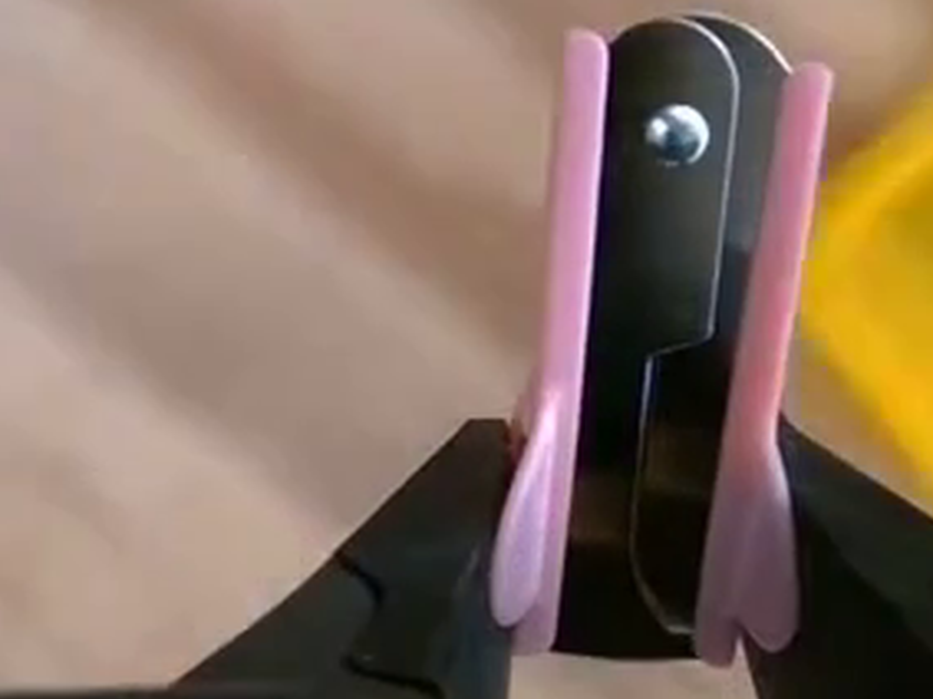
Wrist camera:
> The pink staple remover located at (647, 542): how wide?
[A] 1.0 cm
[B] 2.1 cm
B
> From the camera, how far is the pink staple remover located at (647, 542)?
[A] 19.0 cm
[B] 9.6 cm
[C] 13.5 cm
B
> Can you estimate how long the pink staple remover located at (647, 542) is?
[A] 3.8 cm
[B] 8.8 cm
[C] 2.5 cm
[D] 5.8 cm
D
